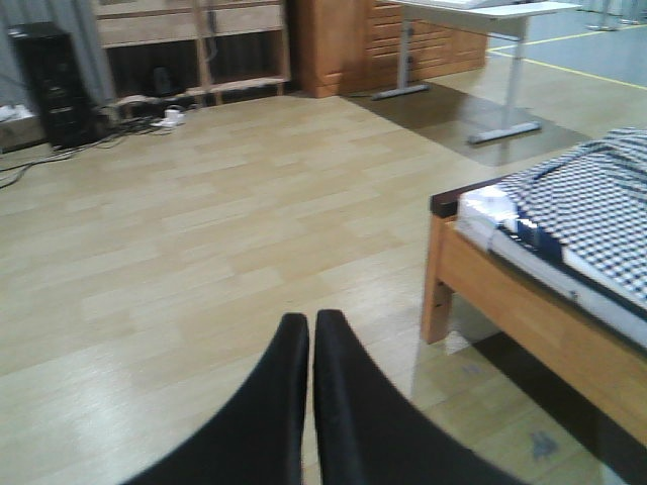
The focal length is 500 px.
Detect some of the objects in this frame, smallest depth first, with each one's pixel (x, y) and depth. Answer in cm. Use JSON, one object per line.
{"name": "wooden bed", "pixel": [610, 372], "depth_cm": 89.2}
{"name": "checkered blanket", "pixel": [591, 198], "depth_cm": 106.2}
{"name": "white mattress", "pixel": [481, 211], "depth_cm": 107.9}
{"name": "black computer tower", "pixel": [45, 57], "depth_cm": 256.0}
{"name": "wooden shelf", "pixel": [131, 23], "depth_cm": 291.7}
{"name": "black cable", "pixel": [142, 125], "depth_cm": 309.7}
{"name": "white power strip", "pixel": [173, 118], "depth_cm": 309.8}
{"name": "wooden cabinet", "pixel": [215, 46], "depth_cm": 336.3}
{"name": "wooden cabinet", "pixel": [345, 45], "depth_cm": 343.8}

